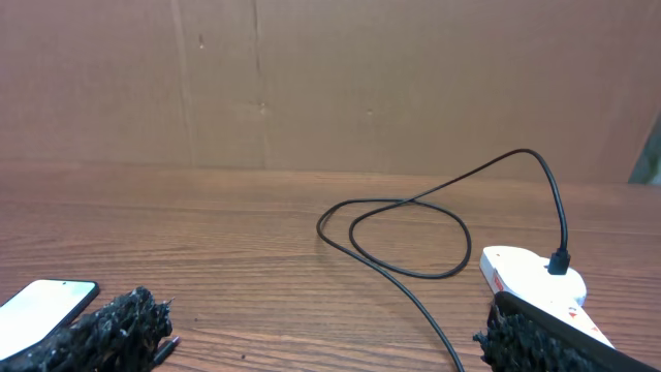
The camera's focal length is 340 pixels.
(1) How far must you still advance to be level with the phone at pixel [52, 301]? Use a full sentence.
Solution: Counting only the direction the gripper points, the phone at pixel [52, 301] is ahead of the jaw tips by 17.6cm.
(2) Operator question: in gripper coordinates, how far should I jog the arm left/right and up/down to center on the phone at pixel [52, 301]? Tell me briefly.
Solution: The gripper should go 27.3cm to the left and 16.9cm down.
